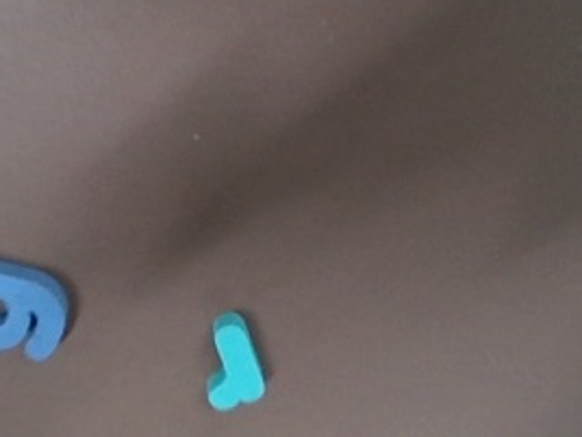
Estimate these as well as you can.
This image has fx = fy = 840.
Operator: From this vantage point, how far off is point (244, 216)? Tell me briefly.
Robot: Looks like 229 mm.
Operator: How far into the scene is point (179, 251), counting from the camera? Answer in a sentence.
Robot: Point (179, 251) sits about 230 mm away.
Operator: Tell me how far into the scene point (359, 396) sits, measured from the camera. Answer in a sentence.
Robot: I'd estimate 254 mm.
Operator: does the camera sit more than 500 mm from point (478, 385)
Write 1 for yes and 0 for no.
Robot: 0
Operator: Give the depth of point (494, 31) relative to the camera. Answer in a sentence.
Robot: It's roughly 218 mm from the lens.
